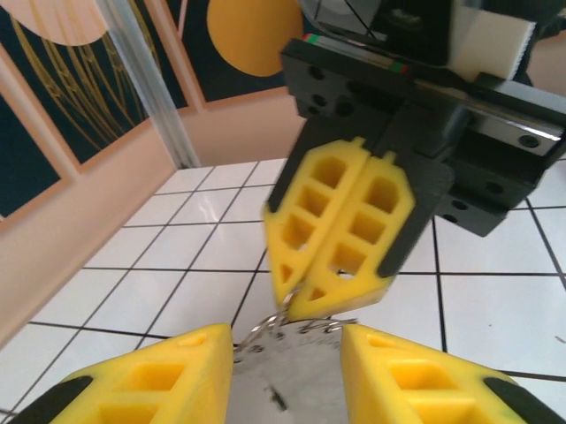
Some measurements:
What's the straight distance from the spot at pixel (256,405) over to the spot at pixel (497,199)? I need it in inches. 9.6 inches or so.
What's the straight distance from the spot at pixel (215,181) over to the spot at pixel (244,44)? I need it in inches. 10.1 inches or so.
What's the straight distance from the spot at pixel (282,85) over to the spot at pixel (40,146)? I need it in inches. 16.5 inches or so.
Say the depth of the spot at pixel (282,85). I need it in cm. The spot at pixel (282,85) sits about 66.3 centimetres away.
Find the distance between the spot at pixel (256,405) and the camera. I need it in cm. 28.5 centimetres or so.
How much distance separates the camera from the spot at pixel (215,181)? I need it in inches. About 25.8 inches from the camera.
